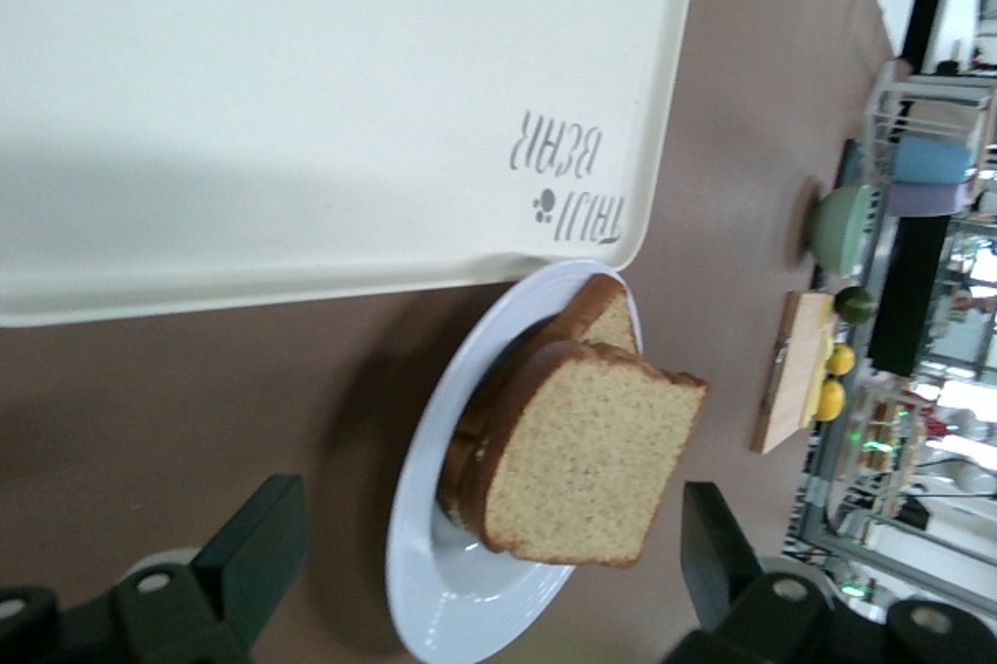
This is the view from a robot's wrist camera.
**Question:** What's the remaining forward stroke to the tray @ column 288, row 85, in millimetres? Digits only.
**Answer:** 58

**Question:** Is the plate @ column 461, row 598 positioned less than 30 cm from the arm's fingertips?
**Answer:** yes

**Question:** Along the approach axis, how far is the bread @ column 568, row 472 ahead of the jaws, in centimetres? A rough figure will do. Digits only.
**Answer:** 14

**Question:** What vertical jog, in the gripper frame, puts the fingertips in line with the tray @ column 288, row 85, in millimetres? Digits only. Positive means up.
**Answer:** 120

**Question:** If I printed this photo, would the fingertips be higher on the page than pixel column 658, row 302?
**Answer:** no

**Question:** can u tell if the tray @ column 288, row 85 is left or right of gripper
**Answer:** left

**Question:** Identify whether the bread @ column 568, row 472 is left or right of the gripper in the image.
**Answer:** right

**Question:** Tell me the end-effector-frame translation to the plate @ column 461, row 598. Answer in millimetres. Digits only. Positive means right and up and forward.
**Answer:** [-27, -114, 147]

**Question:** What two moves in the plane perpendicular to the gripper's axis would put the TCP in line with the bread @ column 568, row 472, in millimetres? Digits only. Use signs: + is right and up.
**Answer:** [26, -44]

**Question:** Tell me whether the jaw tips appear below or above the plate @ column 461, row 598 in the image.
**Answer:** above

